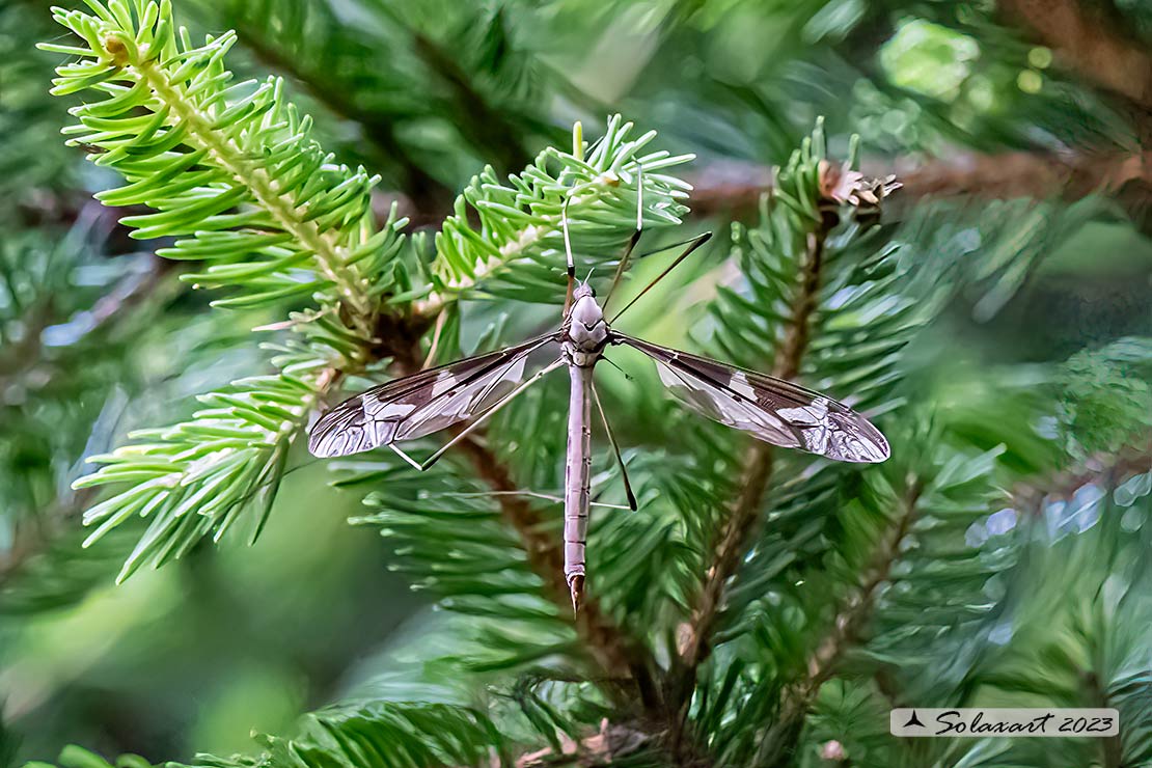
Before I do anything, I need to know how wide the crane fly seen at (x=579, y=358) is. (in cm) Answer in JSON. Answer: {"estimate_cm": 5}
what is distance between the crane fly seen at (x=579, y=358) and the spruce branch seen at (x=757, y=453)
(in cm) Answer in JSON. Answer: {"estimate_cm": 2}
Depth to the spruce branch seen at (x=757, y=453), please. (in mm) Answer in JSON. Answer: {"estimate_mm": 105}
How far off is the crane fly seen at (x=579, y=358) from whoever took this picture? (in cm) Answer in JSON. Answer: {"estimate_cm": 11}
